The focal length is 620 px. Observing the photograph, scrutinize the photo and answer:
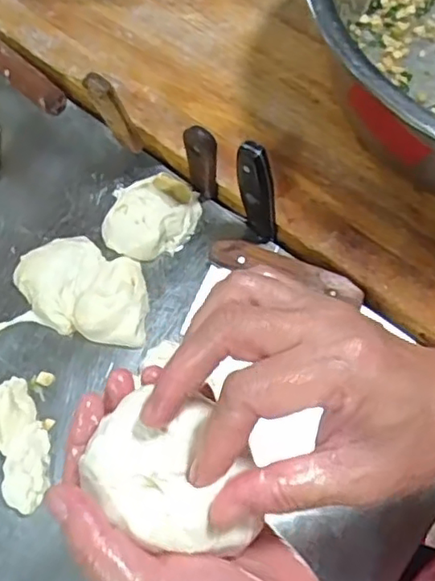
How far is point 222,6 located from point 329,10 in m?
0.27

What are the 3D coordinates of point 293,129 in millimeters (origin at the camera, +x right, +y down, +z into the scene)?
(84, -177, 679)

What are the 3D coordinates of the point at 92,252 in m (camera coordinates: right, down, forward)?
(-0.125, -0.038, 0.608)

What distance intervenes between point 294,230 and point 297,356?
1.309 feet

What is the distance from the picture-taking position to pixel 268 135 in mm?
678

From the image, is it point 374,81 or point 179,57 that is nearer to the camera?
point 374,81

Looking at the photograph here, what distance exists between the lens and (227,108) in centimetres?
69.0

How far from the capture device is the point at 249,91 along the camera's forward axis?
0.71 metres

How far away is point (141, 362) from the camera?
1.844ft

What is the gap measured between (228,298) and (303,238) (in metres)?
0.38

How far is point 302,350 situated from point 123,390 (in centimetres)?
10.0

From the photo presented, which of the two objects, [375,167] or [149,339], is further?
[375,167]

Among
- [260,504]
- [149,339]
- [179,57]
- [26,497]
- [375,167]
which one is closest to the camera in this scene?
[260,504]

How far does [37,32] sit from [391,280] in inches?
20.09

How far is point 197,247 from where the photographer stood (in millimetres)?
627

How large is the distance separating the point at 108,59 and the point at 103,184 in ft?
0.57

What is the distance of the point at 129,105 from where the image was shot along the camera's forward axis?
681 millimetres

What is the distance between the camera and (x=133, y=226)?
23.96 inches

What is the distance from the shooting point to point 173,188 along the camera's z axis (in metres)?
0.64

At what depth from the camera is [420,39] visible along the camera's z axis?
29.62 inches

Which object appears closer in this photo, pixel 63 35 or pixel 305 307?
pixel 305 307

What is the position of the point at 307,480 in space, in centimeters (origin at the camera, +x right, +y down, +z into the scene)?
(3.5, 7.5, 24.9)

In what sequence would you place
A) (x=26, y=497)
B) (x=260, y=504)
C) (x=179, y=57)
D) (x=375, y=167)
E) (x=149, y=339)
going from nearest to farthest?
(x=260, y=504) → (x=26, y=497) → (x=149, y=339) → (x=375, y=167) → (x=179, y=57)
